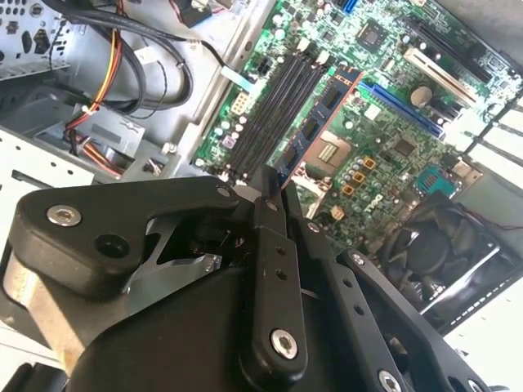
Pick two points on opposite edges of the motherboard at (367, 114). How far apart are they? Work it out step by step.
Physical size ≈ 25.3 cm
Edge pixels: (252, 52), (479, 175)
Size in the image = √((479 - 252)² + (175 - 52)²) = 258 px
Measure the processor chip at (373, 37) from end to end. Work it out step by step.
Physical size ≈ 2.3 cm
Edge pixels: (362, 29), (382, 44)
Size in the image = √((382 - 362)² + (44 - 29)²) = 25 px
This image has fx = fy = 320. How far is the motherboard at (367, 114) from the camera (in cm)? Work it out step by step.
Distance from the camera = focal length × physical size / size in the image = 320 × 25.3 / 258 = 31.4 cm
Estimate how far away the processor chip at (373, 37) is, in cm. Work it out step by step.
Distance from the camera = focal length × physical size / size in the image = 320 × 2.3 / 25 = 29.4 cm
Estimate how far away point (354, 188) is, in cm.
36.3
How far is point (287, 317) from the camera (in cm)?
6.8
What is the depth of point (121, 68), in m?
0.311
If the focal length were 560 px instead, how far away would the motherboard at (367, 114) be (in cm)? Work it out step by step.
Distance from the camera = focal length × physical size / size in the image = 560 × 25.3 / 258 = 54.9 cm
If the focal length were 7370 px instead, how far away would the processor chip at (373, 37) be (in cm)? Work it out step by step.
Distance from the camera = focal length × physical size / size in the image = 7370 × 2.3 / 25 = 678.0 cm
